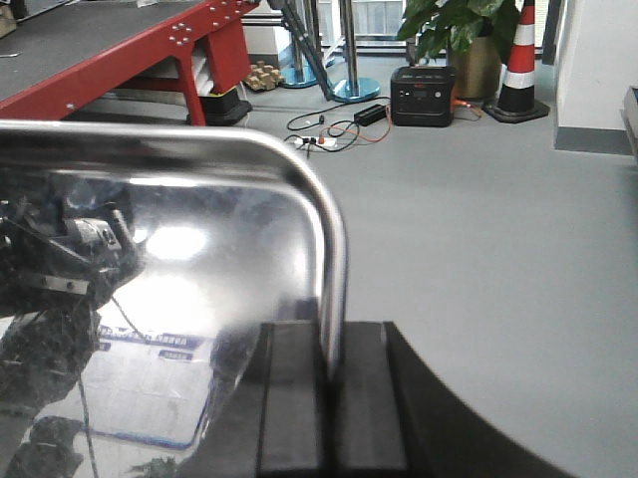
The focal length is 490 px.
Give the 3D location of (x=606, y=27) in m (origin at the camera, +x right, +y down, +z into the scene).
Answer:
(1.068, -0.719, 1.839)

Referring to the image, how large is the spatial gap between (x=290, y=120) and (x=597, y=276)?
1.73 metres

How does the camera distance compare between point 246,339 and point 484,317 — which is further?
point 484,317

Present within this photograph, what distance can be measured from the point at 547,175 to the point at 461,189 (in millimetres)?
355

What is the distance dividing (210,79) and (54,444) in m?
1.96

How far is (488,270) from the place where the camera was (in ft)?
5.32

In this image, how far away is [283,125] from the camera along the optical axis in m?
2.69

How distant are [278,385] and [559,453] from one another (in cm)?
128.0

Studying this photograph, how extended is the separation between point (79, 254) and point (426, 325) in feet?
4.44

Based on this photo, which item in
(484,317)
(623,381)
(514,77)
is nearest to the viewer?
(623,381)

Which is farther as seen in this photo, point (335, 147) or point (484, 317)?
point (335, 147)

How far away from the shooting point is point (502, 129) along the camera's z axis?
2.37 meters

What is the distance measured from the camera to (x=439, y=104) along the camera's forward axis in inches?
93.96

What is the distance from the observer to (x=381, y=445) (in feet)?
0.27

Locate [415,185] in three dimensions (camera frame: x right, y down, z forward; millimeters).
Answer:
(408, -150, 2069)

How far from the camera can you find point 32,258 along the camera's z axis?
0.740 feet

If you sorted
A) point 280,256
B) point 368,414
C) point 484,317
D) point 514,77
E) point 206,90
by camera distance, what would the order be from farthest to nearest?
point 514,77 → point 206,90 → point 484,317 → point 280,256 → point 368,414

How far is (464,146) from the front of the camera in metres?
2.28

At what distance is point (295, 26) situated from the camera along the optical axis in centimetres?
236.8

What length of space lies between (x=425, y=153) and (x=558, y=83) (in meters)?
0.76

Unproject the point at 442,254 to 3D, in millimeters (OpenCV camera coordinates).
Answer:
(430, 115, 1710)

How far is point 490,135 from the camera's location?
2.33 m

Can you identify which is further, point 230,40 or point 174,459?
point 230,40
